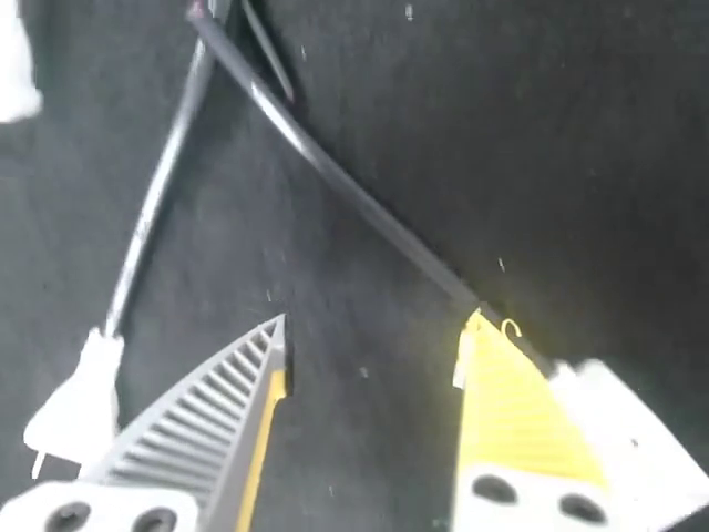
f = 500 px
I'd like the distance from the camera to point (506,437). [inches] ~3.5in
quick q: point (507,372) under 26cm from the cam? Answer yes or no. yes
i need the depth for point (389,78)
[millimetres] ~126mm
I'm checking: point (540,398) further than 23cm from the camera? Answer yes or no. no
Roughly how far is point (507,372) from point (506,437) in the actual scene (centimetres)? ~2.0cm
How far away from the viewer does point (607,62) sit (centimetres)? ~12.6cm
